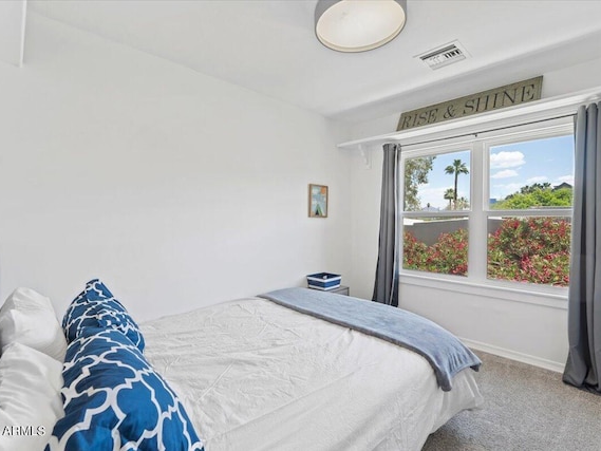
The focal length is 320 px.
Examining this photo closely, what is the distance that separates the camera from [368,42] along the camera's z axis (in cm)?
168

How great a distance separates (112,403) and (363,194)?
338 centimetres

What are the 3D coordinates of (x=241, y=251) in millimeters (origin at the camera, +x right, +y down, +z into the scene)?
(-530, 237, 2851)

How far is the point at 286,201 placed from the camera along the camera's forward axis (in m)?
3.20

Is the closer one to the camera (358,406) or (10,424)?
(10,424)

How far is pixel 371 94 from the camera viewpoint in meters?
2.95

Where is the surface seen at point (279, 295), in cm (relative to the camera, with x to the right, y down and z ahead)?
(-17, 57, 257)

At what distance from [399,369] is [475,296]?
6.26 ft

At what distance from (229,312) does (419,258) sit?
7.14ft

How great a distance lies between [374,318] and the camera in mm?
1956

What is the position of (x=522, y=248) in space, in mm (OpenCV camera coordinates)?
(1941, 203, 2713)

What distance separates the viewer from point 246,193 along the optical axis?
113 inches

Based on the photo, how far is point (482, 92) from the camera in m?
2.72

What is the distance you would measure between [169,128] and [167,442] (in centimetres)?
216

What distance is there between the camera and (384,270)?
3.40 meters

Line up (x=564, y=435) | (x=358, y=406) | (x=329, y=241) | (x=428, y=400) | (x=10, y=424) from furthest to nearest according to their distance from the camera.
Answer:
(x=329, y=241) > (x=564, y=435) > (x=428, y=400) > (x=358, y=406) > (x=10, y=424)

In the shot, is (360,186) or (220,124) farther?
(360,186)

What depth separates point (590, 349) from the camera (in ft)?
7.07

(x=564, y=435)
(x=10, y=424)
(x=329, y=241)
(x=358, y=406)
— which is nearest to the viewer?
(x=10, y=424)

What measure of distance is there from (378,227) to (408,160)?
83 cm

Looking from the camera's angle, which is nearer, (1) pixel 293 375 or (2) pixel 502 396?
(1) pixel 293 375

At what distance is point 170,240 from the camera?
2406 mm

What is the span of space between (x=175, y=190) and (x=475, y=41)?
2340mm
